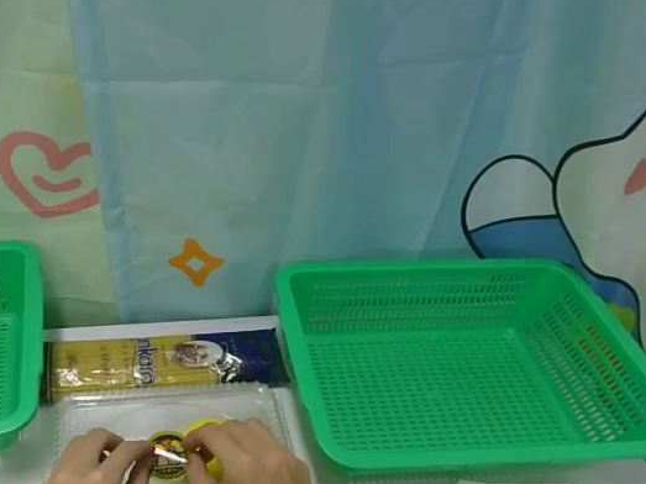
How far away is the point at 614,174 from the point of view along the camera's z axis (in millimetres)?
658

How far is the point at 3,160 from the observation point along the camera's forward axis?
0.56 metres

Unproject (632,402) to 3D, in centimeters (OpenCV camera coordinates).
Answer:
(29.1, 17.5, 65.8)

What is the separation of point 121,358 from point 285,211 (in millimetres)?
247

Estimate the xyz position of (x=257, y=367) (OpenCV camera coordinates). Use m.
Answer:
(-0.070, 0.151, 0.649)

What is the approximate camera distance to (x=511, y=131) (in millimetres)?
675

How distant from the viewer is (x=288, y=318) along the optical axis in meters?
0.62

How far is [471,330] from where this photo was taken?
0.79m

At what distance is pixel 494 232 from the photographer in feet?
2.56

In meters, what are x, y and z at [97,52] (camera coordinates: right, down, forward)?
(-0.183, -0.174, 0.486)

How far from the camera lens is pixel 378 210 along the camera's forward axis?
0.69 m

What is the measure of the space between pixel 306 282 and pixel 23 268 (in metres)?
0.31

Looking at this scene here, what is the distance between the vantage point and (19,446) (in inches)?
20.87

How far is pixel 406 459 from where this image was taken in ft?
2.07

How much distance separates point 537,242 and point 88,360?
522mm

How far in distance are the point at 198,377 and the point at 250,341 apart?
0.08m
